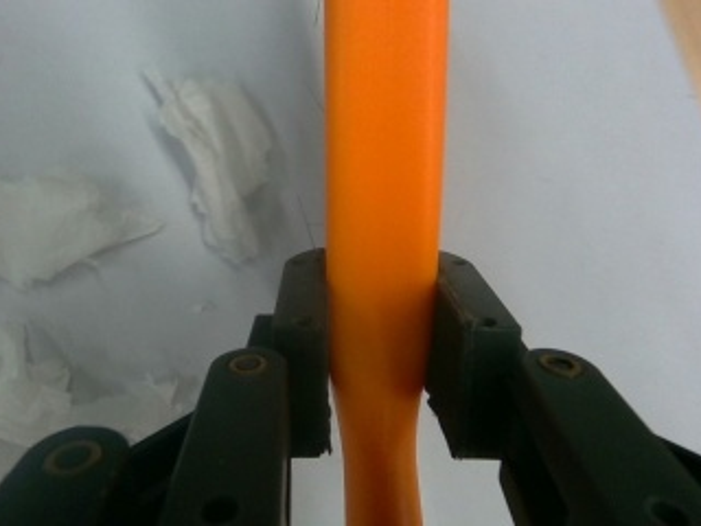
Of the spot at pixel [9, 193] and the spot at pixel [500, 183], which lies nearer to the camera? -> spot at pixel [9, 193]
Range to the spot at pixel [382, 467]? Report lengths in cm. -> 9.8
How far is the spot at pixel [502, 327] from me, looking through this camera? Report lengths in cm. -> 7.7
I'd like the distance from the camera to the spot at pixel [292, 358]. Report lengths in cm. -> 7.7
